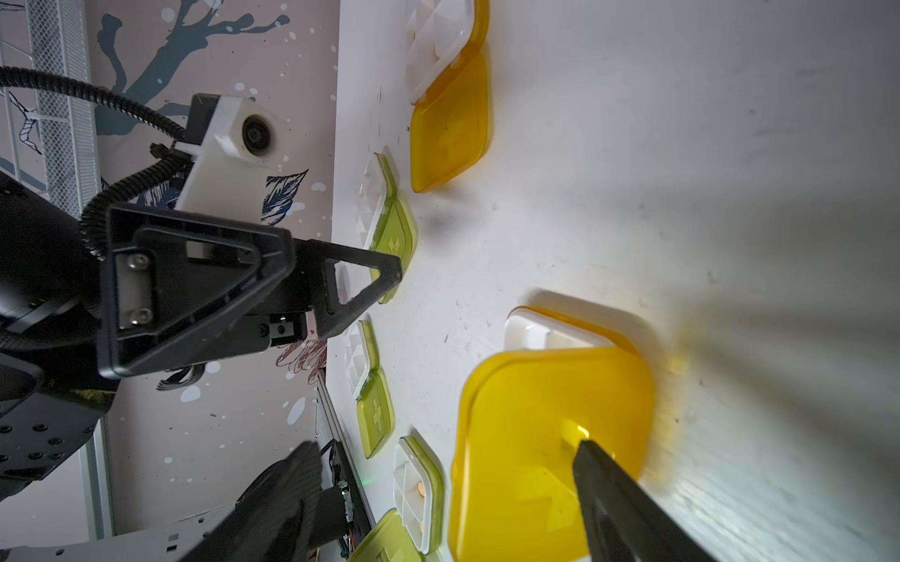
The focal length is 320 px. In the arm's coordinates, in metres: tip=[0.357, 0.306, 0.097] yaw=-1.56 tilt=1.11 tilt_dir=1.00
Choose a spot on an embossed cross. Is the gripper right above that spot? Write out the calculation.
Embossed cross: at (378, 420)
Where the gripper would land: (454, 456)
Offset right in the picture ≈ -0.299 m
Offset up in the picture ≈ -0.099 m, after correcting for the viewing angle (in raw pixels, the point is above the landing spot)
Picture right, in the arm's axes = (cos(yaw), sin(yaw)) = (cos(-1.56), sin(-1.56)) = (0.011, -1.000)
Picture up, in the arm's axes = (-sin(yaw), cos(yaw)) = (1.000, 0.011)
Move = offset right × picture right + offset up × picture up = -0.299 × (0.011, -1.000) + (-0.099) × (1.000, 0.011) = (-0.102, 0.298) m
New position = tip + move = (0.357, 0.306) + (-0.102, 0.298) = (0.255, 0.604) m
Distance to move = √((-0.102)² + 0.298²) = 0.315 m
Lined up (within 0.02 m)? 0.315 ≥ 0.02, so no
